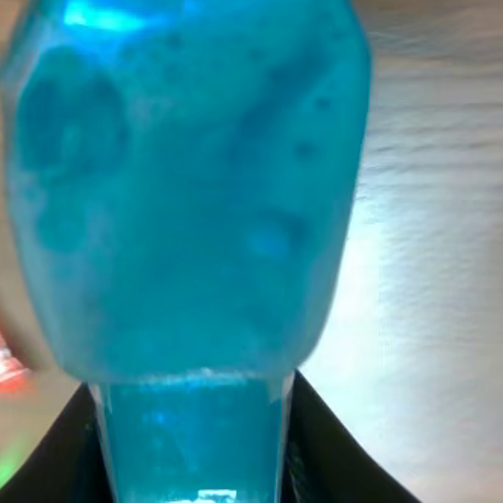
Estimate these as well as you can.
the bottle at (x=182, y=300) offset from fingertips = Right by 0 cm / up by 4 cm / back by 2 cm
